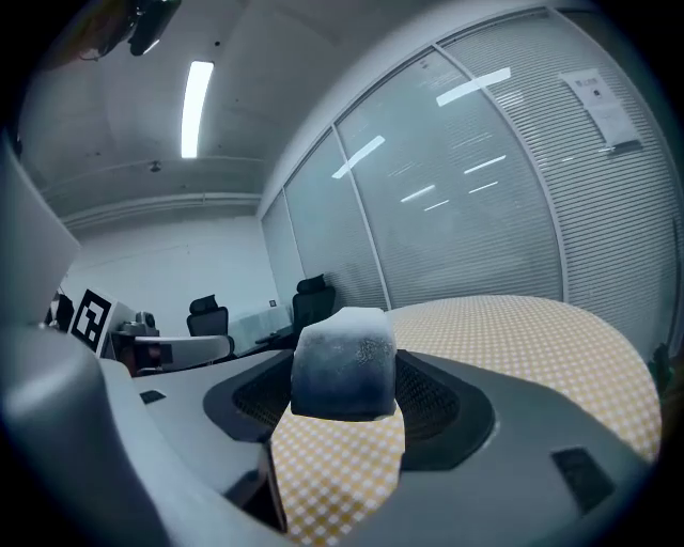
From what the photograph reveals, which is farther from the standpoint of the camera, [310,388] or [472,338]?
[472,338]

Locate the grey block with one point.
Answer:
(343, 362)

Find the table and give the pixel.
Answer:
(535, 331)

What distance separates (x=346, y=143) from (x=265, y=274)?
234.9 centimetres

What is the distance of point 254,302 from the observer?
2495mm

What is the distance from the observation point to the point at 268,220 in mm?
2457

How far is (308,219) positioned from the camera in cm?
167.6

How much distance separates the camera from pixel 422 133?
737mm

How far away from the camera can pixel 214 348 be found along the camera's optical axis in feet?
0.424

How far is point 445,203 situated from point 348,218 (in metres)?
0.734

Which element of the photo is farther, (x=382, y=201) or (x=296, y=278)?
(x=296, y=278)

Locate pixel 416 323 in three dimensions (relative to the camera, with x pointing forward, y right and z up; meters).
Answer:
(0.580, 0.280, -0.196)

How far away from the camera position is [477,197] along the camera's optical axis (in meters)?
0.646

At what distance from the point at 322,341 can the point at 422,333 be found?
1.644ft

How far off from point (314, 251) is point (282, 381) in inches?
65.40

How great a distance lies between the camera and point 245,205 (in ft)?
8.830

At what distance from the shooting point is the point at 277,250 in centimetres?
239.1

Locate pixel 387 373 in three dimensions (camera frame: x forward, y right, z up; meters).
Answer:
(0.083, 0.025, -0.058)

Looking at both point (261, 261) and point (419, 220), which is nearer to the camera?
point (419, 220)
